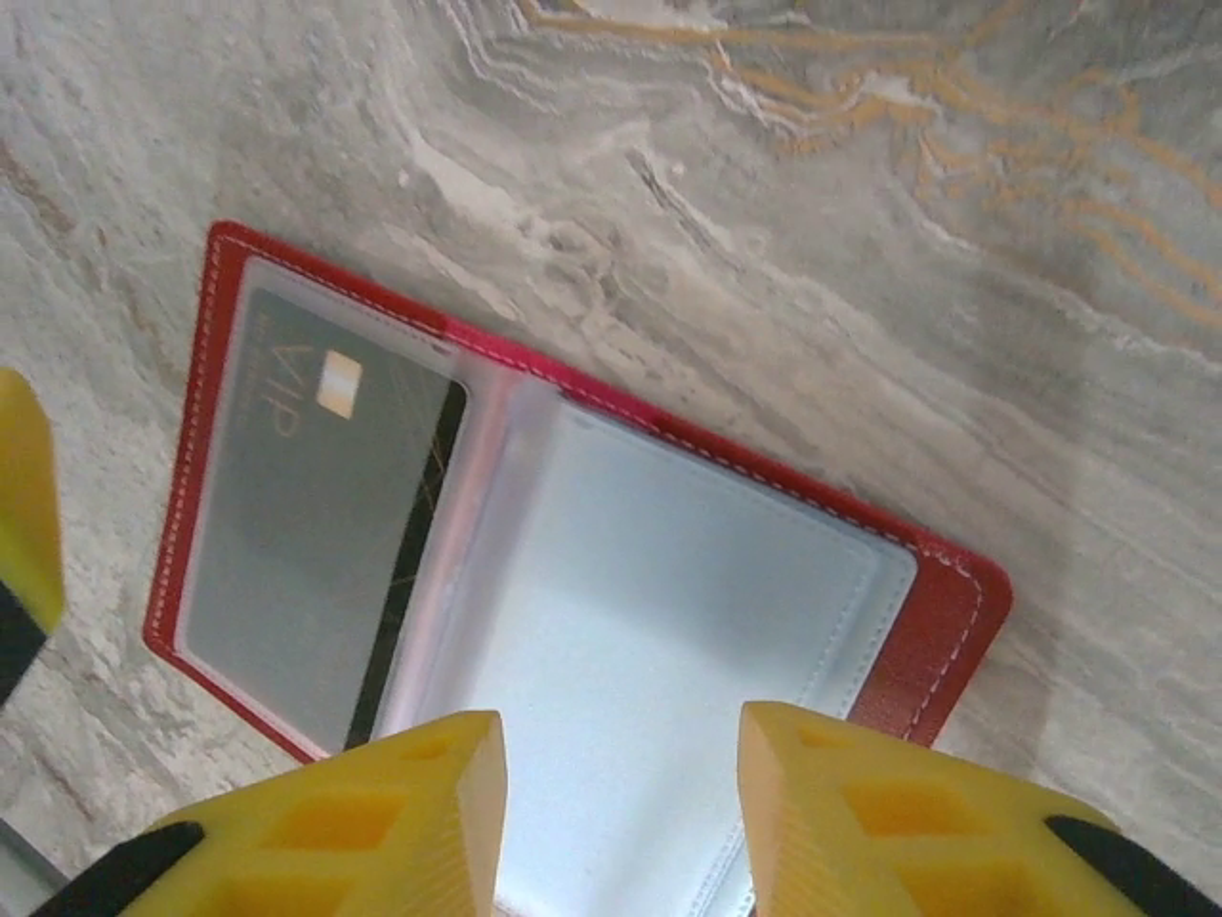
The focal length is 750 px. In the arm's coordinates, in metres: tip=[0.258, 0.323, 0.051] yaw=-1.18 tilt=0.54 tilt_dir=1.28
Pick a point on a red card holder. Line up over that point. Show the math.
Red card holder: pixel (955, 631)
Spot straight below the gripper: (711, 646)
Error right in the picture: about 0.039 m
Error up in the picture: about 0.007 m
Picture right, in the arm's axes = (cos(yaw), sin(yaw)) = (cos(-1.18), sin(-1.18)) = (0.381, -0.925)
Picture up, in the arm's axes = (-sin(yaw), cos(yaw)) = (0.925, 0.381)
Move = error right * picture right + error up * picture up = 0.039 * (0.381, -0.925) + 0.007 * (0.925, 0.381) = (0.021, -0.033) m
Goal = tip + move = (0.258, 0.323) + (0.021, -0.033) = (0.279, 0.290) m
Distance to move = sqrt(0.021^2 + (-0.033)^2) = 0.039 m
Lined up before moving (within 0.02 m)? 0.039 >= 0.02, so no
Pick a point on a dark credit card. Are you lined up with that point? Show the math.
Dark credit card: pixel (325, 516)
Spot straight below the gripper: (711, 646)
Error right in the picture: about -0.084 m
Error up in the picture: about 0.017 m
Picture right, in the arm's axes = (cos(yaw), sin(yaw)) = (cos(-1.18), sin(-1.18)) = (0.381, -0.925)
Picture up, in the arm's axes = (-sin(yaw), cos(yaw)) = (0.925, 0.381)
Move = error right * picture right + error up * picture up = -0.084 * (0.381, -0.925) + 0.017 * (0.925, 0.381) = (-0.016, 0.084) m
Goal = tip + move = (0.258, 0.323) + (-0.016, 0.084) = (0.242, 0.407) m
Distance to move = sqrt((-0.016)^2 + 0.084^2) = 0.086 m
Lined up (within 0.02 m)? 0.086 >= 0.02, so no
